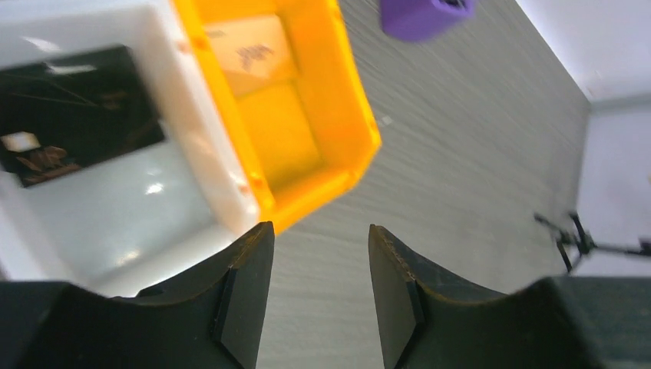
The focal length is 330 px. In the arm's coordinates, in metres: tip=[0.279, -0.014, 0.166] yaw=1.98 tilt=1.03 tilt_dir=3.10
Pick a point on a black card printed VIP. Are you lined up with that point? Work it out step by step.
Black card printed VIP: pixel (80, 115)
Spot straight below the gripper: (232, 212)
Gap right in the image ≈ -0.088 m
Gap up in the image ≈ 0.062 m
Image right, in the arm's axes = (cos(yaw), sin(yaw)) = (cos(1.98), sin(1.98)) = (-0.398, 0.917)
Image up, in the arm's axes = (-sin(yaw), cos(yaw)) = (-0.917, -0.398)
Move = gap right × image right + gap up × image up = -0.088 × (-0.398, 0.917) + 0.062 × (-0.917, -0.398) = (-0.022, -0.105) m
Goal = tip + move = (0.279, -0.014) + (-0.022, -0.105) = (0.257, -0.119) m
Distance to move = √((-0.022)² + (-0.105)²) = 0.107 m
Lined up (within 0.02 m)? 0.107 ≥ 0.02, so no
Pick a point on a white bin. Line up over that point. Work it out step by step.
White bin: pixel (107, 234)
Spot straight below the gripper: (232, 212)
Gap right in the image ≈ -0.073 m
Gap up in the image ≈ -0.015 m
Image right, in the arm's axes = (cos(yaw), sin(yaw)) = (cos(1.98), sin(1.98)) = (-0.398, 0.917)
Image up, in the arm's axes = (-sin(yaw), cos(yaw)) = (-0.917, -0.398)
Move = gap right × image right + gap up × image up = -0.073 × (-0.398, 0.917) + (-0.015) × (-0.917, -0.398) = (0.043, -0.061) m
Goal = tip + move = (0.279, -0.014) + (0.043, -0.061) = (0.322, -0.075) m
Distance to move = √(0.043² + (-0.061)²) = 0.075 m
Lined up before the move (within 0.02 m)? 0.075 ≥ 0.02, so no
